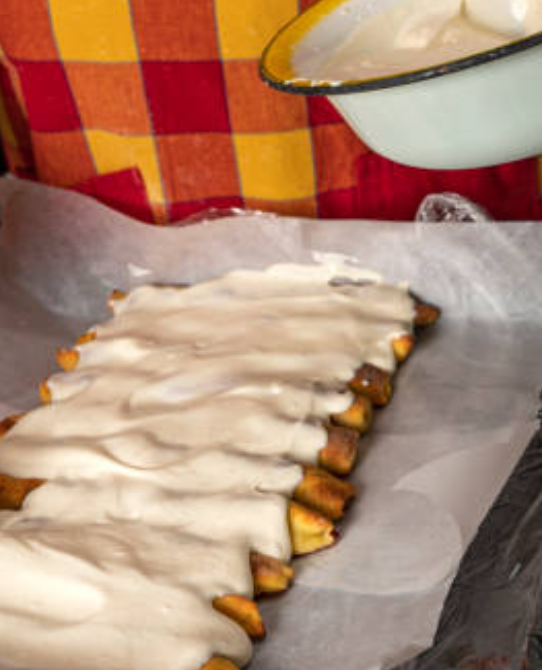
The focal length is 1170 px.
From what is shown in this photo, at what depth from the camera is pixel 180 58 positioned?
4.04 ft

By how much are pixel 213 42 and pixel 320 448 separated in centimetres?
47

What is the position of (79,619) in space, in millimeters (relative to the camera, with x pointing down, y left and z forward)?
(199, 134, 835)

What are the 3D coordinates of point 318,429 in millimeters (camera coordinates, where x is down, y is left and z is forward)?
(81, -41, 1017)

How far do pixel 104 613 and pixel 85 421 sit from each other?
0.90 feet

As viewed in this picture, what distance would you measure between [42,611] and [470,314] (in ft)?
1.83

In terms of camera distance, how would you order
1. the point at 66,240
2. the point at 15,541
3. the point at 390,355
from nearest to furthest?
1. the point at 15,541
2. the point at 390,355
3. the point at 66,240

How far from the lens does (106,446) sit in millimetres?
1033

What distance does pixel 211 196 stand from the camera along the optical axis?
1.32m

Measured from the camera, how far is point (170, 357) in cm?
117

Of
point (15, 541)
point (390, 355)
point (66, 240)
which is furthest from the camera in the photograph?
point (66, 240)

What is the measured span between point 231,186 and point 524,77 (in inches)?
21.7

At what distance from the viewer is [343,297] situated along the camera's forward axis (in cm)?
122

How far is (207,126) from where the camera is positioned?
1.27m

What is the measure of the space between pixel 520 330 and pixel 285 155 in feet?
1.05

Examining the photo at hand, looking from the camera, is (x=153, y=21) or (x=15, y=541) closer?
(x=15, y=541)

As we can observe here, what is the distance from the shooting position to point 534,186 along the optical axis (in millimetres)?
1361

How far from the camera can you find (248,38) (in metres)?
1.21

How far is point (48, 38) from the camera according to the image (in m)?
1.24

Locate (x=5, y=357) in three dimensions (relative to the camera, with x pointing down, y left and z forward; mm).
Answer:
(24, 286, 1269)

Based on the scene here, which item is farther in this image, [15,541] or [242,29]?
[242,29]

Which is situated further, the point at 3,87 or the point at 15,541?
the point at 3,87

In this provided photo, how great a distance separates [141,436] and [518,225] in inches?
17.2
